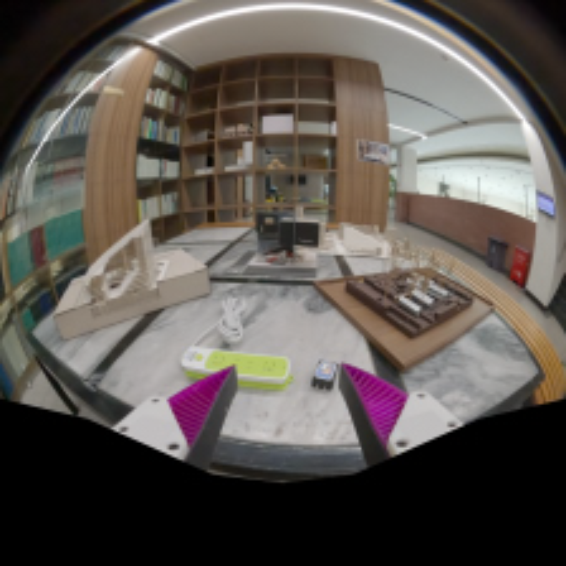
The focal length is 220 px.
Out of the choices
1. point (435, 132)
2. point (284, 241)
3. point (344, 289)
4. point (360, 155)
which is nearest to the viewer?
point (344, 289)

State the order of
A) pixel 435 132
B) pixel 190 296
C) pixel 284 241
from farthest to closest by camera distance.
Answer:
pixel 435 132
pixel 284 241
pixel 190 296

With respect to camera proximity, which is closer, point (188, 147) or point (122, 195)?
point (122, 195)

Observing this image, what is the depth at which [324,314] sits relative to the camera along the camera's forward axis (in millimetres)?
572

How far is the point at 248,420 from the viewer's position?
284 mm

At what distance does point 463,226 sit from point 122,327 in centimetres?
628.4

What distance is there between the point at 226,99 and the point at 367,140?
2210 millimetres

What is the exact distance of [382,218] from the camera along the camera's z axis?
8.779ft

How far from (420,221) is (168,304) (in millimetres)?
7127

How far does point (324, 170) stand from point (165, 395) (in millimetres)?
2979

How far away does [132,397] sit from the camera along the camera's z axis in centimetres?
28.3

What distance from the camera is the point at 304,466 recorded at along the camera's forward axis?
8.22 inches

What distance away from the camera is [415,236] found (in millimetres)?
4740

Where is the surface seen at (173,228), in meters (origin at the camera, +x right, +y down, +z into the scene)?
(-1.658, -0.811, 2.964)

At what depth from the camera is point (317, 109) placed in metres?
2.446

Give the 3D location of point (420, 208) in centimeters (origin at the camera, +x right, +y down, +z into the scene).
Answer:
(425.6, -229.9, 560.3)

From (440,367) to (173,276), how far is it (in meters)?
0.723

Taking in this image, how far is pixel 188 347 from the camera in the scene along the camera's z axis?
43.7 centimetres

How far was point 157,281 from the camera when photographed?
55.8cm

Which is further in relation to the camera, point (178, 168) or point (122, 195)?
point (178, 168)

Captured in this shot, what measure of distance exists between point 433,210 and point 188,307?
6.822 meters

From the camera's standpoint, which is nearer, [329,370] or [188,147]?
[329,370]

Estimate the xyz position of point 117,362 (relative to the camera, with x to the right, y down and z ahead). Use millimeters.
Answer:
(-365, 176, 356)
